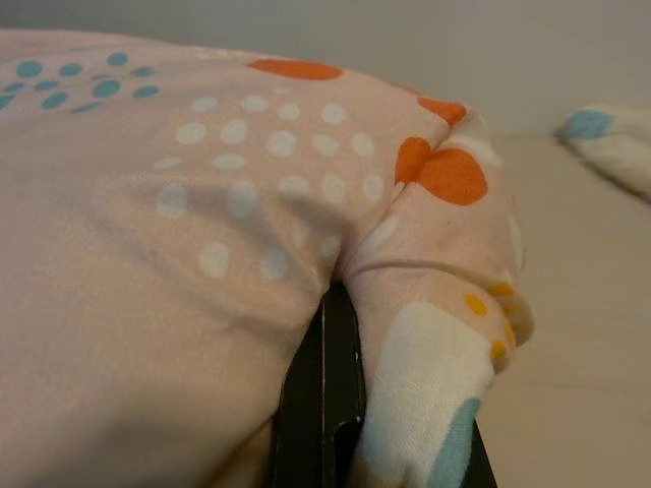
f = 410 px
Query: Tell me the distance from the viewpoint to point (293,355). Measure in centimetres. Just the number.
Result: 7
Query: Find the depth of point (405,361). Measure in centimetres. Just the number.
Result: 7
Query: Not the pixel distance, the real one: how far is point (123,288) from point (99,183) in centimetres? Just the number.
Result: 2
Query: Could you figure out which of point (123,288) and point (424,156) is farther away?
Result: point (424,156)
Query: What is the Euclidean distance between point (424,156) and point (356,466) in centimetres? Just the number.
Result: 8
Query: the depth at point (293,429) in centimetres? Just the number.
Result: 6
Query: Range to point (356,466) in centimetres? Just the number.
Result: 6
